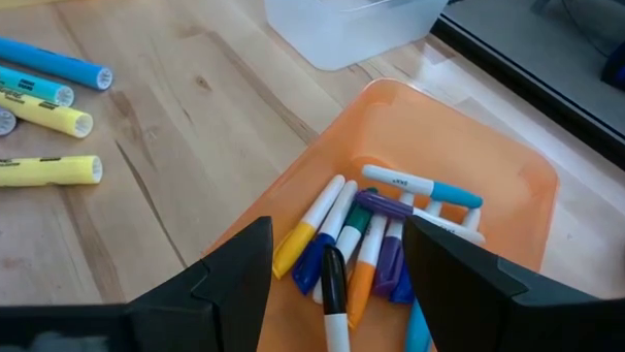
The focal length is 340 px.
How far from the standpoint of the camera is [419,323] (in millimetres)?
189

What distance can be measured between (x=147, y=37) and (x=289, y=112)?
163 millimetres

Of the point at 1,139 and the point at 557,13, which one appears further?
the point at 557,13

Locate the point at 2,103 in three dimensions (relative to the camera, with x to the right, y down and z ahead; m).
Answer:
(-0.220, -0.051, 0.238)

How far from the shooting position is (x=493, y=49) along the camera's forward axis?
368mm

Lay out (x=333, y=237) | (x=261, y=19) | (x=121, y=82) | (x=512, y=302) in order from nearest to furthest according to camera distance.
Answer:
(x=512, y=302) → (x=333, y=237) → (x=121, y=82) → (x=261, y=19)

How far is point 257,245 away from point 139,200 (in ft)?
0.56

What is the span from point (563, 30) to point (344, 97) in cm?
230.0

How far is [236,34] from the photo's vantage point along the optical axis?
1.137 ft

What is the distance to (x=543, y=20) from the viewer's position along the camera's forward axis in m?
1.99

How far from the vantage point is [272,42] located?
0.35m

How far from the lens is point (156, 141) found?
252mm

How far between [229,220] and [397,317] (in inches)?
4.76

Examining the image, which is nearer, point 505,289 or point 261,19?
point 505,289

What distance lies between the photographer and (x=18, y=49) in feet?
0.88

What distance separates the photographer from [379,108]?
0.789ft

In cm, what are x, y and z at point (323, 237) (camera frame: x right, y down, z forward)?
(0.7, 3.8, 20.8)

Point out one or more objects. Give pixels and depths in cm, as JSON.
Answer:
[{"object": "black-capped marker", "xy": [335, 304], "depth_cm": 18.0}, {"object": "orange plastic bin", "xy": [500, 189], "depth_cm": 23.2}]
